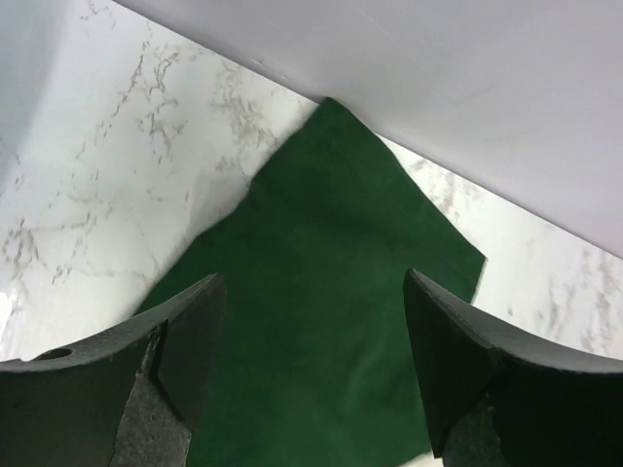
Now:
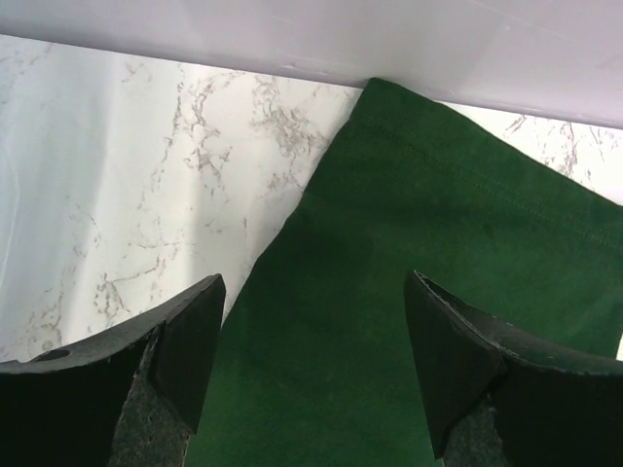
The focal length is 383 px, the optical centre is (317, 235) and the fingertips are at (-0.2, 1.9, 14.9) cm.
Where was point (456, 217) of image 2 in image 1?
[368, 231]
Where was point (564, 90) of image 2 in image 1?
[457, 149]
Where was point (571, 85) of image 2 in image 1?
[463, 147]
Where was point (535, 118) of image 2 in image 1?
[432, 163]
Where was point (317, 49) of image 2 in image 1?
[291, 58]
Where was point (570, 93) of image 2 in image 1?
[460, 153]
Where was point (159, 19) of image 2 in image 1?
out of view
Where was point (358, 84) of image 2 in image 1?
[313, 97]
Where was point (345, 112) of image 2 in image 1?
[296, 118]
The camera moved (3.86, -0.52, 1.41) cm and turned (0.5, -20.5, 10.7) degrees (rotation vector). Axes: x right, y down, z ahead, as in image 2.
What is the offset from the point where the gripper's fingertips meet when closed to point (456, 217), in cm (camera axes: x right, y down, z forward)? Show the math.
In image 1: (368, 231)
Lens distortion: small
Without the rotation = (368, 231) rotated by (-0.5, 20.5, -10.7) degrees = (519, 210)
Disparity in x = 519 - 456 = 63 px
Pixels from centre = 519 - 317 = 202 px
Depth = (focal length * move right - pixels from centre * move ahead) / disparity = (383 * 3.86 - 202 * 1.41) / 63 = (1478.38 - 284.82) / 63 = 1193.56 / 63 = 18.9 cm
Right of the camera = (x - centre x) * depth / focal length = (456 - 317) * 18.9 / 383 = 6.9 cm
Down from the camera = (y - centre y) * depth / focal length = (217 - 235) * 18.9 / 383 = -0.9 cm
Offset = (right, down, depth) - fingertips = (6.9, -0.9, 18.9) - (-0.2, 1.9, 14.9) = (7.1, -2.8, 4.0) cm
Between the fingers? no
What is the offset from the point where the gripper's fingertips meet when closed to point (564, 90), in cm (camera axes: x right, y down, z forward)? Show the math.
In image 1: (457, 149)
Lens distortion: small
Without the rotation = (457, 149) rotated by (-0.5, 20.5, -10.7) degrees = (618, 89)
Disparity in x = 618 - 564 = 54 px
Pixels from centre = 618 - 317 = 301 px
Depth = (focal length * move right - pixels from centre * move ahead) / disparity = (383 * 3.86 - 301 * 1.41) / 54 = (1478.38 - 424.41) / 54 = 1053.97 / 54 = 19.5 cm
Right of the camera: about 12.7 cm
Down from the camera: about -7.5 cm
Offset = (right, down, depth) - fingertips = (12.7, -7.5, 19.5) - (-0.2, 1.9, 14.9) = (12.9, -9.4, 4.6) cm
Between the fingers? no
